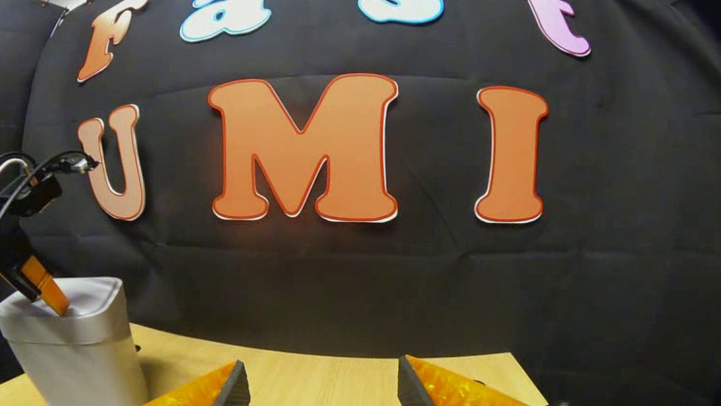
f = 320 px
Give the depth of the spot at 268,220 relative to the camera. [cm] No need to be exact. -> 56 centimetres
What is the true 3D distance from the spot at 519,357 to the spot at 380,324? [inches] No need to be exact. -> 15 inches
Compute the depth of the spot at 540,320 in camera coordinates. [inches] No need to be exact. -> 23 inches
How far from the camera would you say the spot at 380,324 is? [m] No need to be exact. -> 0.60 metres
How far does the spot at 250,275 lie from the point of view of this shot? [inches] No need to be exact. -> 23 inches
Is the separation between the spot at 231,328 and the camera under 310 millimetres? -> Nope
